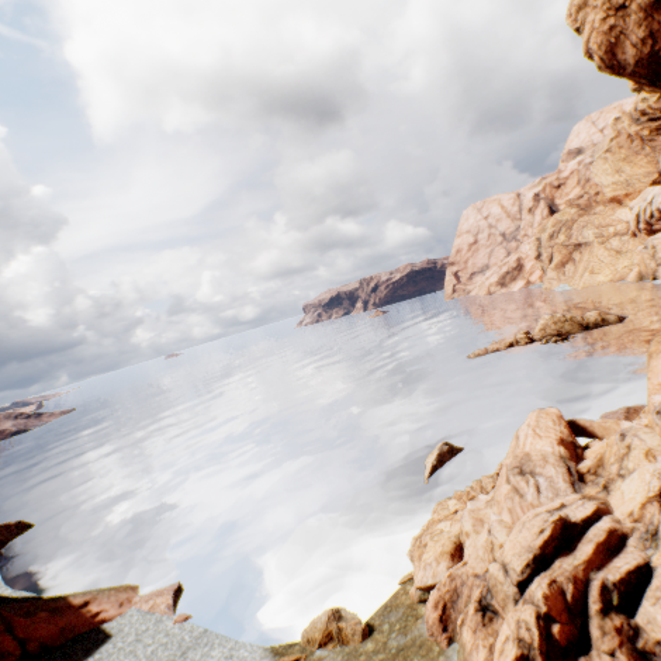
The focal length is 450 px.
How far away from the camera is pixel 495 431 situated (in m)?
29.9

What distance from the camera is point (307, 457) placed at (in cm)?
3604

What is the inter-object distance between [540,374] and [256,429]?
29.8 meters

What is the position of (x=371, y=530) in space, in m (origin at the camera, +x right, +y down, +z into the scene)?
(2.13, 10.03, 22.67)

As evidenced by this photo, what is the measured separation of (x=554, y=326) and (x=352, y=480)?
33104 mm

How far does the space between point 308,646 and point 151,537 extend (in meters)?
17.9

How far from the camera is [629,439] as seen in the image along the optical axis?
11.4 metres

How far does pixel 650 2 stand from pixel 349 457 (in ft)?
125

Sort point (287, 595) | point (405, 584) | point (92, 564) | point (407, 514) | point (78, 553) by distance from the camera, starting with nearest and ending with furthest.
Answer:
point (405, 584), point (287, 595), point (407, 514), point (92, 564), point (78, 553)

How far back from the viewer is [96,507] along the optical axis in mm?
40395

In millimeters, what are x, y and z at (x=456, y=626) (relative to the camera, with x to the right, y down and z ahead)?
(3716, 8667, 13189)

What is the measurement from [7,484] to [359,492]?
2266 inches

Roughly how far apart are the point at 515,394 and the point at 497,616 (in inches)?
1035

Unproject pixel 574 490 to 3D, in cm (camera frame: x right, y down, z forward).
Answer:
(690, 450, 1247)

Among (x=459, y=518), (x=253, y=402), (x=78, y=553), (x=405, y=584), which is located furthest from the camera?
(x=253, y=402)

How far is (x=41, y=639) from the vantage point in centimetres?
1940

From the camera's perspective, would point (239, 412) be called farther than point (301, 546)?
Yes

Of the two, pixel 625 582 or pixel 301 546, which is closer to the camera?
pixel 625 582

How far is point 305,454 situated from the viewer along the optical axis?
3679 cm

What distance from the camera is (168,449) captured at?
5392cm

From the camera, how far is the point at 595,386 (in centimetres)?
3213

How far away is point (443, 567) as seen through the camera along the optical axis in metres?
15.0

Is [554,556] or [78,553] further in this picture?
[78,553]
